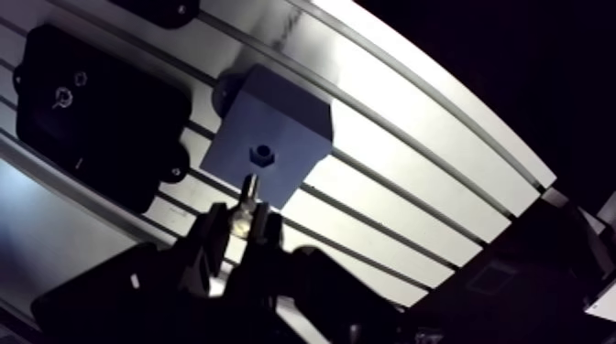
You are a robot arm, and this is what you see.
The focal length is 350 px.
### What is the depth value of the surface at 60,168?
0.362 m

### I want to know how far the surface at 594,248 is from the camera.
1.302 m

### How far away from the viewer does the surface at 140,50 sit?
0.280 m

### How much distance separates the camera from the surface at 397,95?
0.293 m

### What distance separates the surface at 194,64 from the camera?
0.286 m

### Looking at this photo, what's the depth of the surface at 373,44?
0.276 m

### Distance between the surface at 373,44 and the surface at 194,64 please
0.155 m

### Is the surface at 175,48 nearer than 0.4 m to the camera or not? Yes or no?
yes

